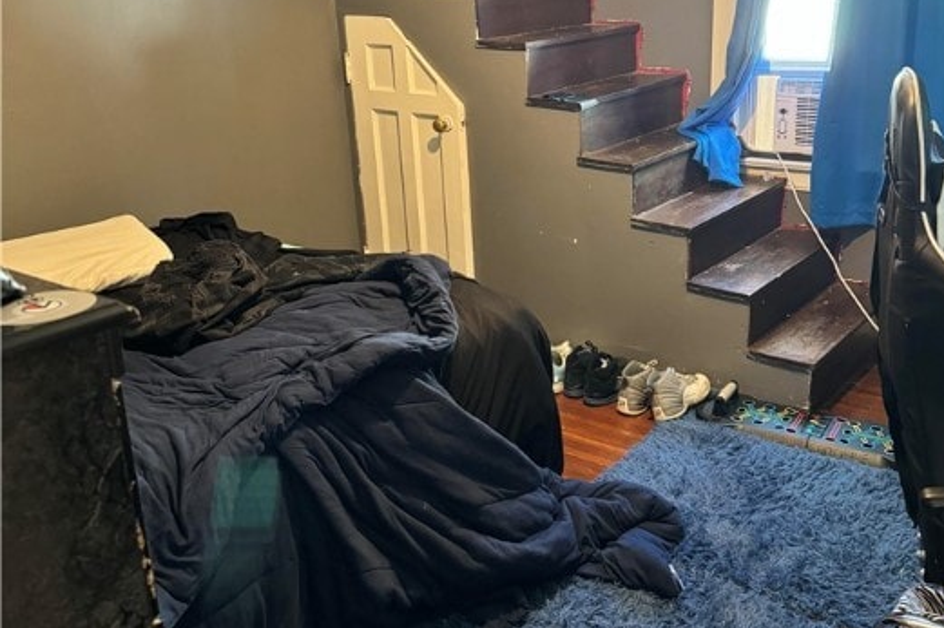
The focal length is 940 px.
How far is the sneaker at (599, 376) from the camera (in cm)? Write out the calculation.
Edge pixels: (605, 353), (598, 406)
Physical size across the view ≈ 18.3 cm
Size in the image = √((605 − 598)² + (406 − 353)²) = 53 px
Depth = focal length × physical size / size in the image = 940 × 18.3 / 53 = 324.6 cm
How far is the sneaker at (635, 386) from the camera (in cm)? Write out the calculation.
Edge pixels: (643, 362), (629, 417)
Physical size across the view ≈ 19.2 cm
Size in the image = √((643 − 629)² + (417 − 362)²) = 57 px
Depth = focal length × physical size / size in the image = 940 × 19.2 / 57 = 316.6 cm
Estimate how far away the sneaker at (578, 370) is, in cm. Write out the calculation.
Edge pixels: (587, 342), (567, 396)
Physical size across the view ≈ 20.5 cm
Size in the image = √((587 − 567)² + (396 − 342)²) = 58 px
Depth = focal length × physical size / size in the image = 940 × 20.5 / 58 = 332.2 cm
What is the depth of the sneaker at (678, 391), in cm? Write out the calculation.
Edge pixels: (652, 393), (710, 393)
Physical size across the view ≈ 19.3 cm
Size in the image = 710 − 652 = 58 px
Depth = focal length × physical size / size in the image = 940 × 19.3 / 58 = 312.8 cm
